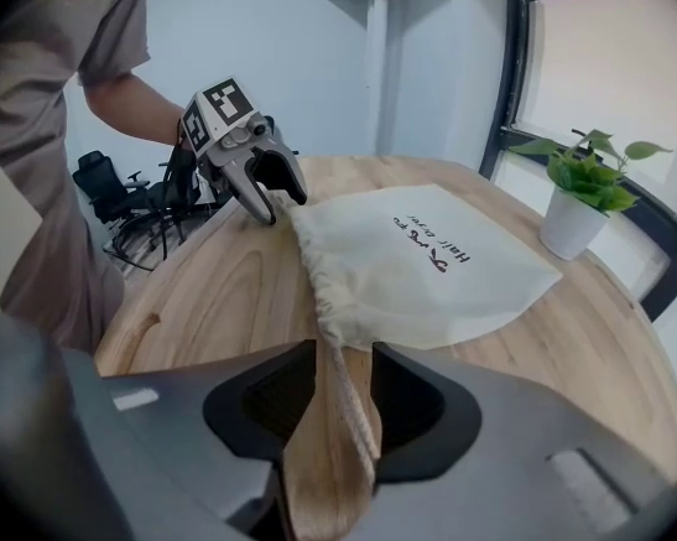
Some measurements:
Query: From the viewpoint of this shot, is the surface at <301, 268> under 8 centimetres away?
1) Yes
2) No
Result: 2
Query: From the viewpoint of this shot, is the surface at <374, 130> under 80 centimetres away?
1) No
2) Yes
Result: 1
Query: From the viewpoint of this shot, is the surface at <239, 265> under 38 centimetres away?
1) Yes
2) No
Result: 1
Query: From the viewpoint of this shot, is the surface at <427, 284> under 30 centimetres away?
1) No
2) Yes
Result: 2
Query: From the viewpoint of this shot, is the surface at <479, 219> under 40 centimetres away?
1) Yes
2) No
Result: 1
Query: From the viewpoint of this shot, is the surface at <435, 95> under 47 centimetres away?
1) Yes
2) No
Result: 2
